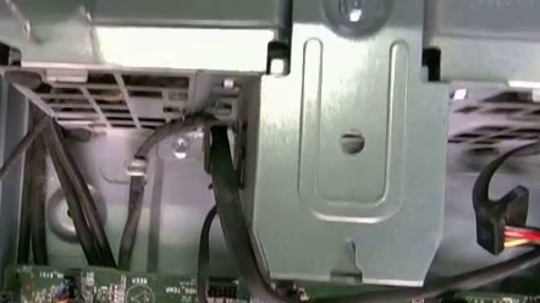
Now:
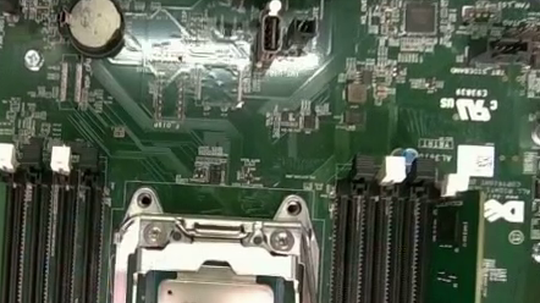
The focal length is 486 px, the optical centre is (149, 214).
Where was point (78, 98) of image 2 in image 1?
out of view
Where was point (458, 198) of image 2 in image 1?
out of view
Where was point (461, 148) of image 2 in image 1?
out of view
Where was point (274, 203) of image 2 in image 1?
out of view
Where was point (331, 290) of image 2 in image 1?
out of view
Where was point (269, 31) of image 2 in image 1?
out of view
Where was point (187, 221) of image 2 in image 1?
out of view
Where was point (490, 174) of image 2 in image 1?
out of view
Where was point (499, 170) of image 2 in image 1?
out of view
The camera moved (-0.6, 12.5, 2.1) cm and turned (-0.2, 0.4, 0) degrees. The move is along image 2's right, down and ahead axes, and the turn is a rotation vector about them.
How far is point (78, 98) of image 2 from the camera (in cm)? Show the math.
Same point in image 1: out of view, so can't triangulate
Depth by eye ≈ 18.6 cm
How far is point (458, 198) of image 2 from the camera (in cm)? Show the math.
Same point in image 1: out of view, so can't triangulate
Depth by eye ≈ 15.7 cm
